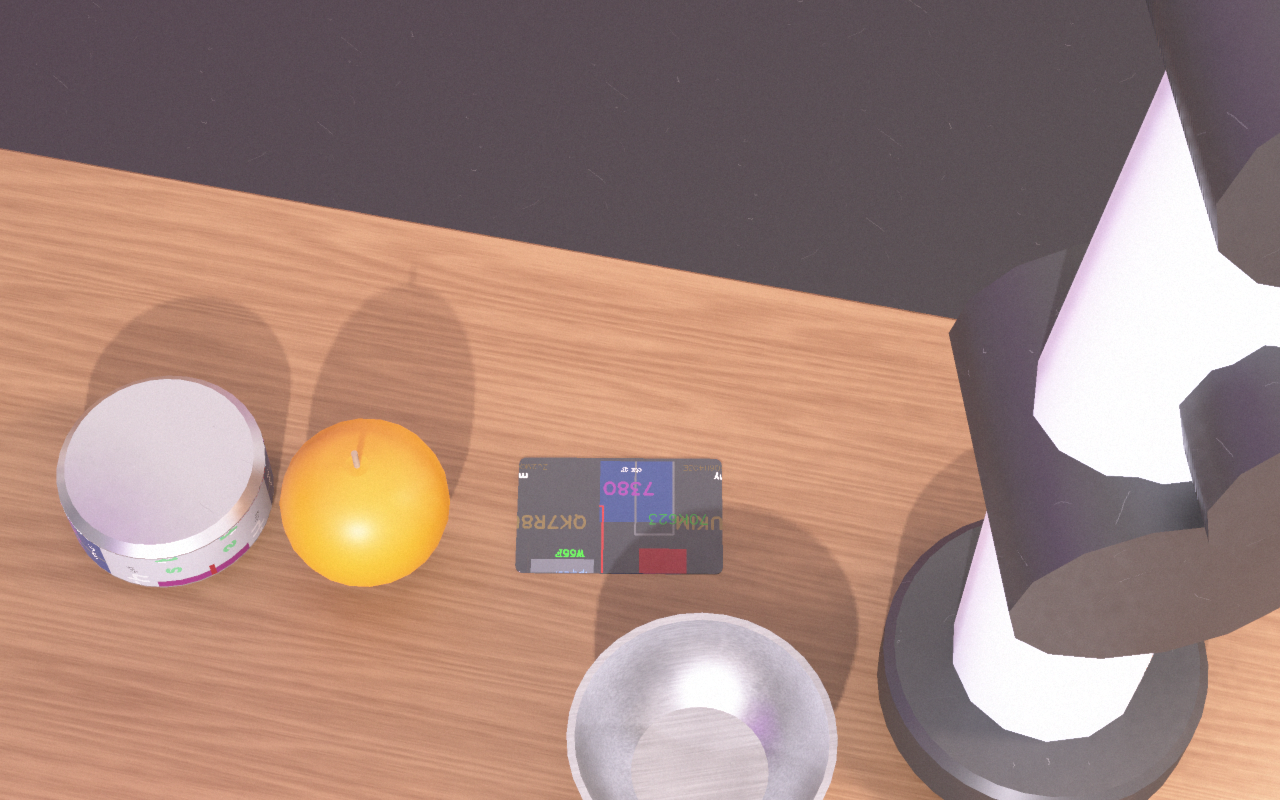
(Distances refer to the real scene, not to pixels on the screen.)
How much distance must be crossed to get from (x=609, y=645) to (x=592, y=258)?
188 mm

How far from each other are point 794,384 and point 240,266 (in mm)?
253

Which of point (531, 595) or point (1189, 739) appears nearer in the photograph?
point (1189, 739)

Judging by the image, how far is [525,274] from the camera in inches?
40.48

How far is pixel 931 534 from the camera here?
964 mm

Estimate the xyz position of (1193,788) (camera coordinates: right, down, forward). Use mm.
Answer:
(218, 153, 909)

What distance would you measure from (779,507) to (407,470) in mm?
162

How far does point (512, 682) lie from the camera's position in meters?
0.931

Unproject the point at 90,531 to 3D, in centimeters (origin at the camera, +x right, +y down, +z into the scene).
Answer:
(-22.1, 5.3, 92.7)

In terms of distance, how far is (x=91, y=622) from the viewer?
0.944 meters

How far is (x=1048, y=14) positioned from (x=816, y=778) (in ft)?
3.921

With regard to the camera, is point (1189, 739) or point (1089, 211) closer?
point (1189, 739)

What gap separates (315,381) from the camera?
3.283 ft

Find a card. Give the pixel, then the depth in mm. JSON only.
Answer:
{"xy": [619, 516], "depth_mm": 967}

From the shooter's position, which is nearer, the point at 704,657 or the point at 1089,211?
the point at 704,657

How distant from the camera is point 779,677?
90.5 cm

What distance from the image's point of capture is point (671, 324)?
3.331 feet

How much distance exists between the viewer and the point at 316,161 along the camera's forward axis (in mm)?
1868
